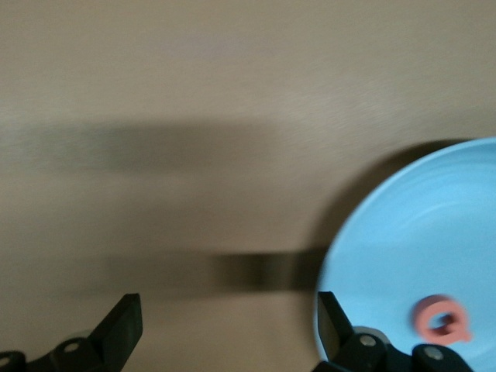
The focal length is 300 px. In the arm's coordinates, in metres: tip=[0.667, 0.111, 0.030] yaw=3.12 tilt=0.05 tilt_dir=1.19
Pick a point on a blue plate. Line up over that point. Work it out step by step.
Blue plate: pixel (418, 232)
Where the gripper would land: (233, 269)
Error right in the image ≈ 0.119 m
Error up in the image ≈ 0.025 m
Image right, in the arm's axes = (cos(yaw), sin(yaw)) = (cos(3.12), sin(3.12)) = (-1.000, 0.022)
Image up, in the arm's axes = (-sin(yaw), cos(yaw)) = (-0.022, -1.000)
Move = error right · image right + error up · image up = 0.119 · (-1.000, 0.022) + 0.025 · (-0.022, -1.000) = (-0.120, -0.022) m
New position = tip + move = (0.667, 0.111) + (-0.120, -0.022) = (0.547, 0.089) m
Length of the move = √((-0.120)² + (-0.022)²) = 0.122 m
Lined up to begin with (within 0.02 m)? 0.122 ≥ 0.02, so no
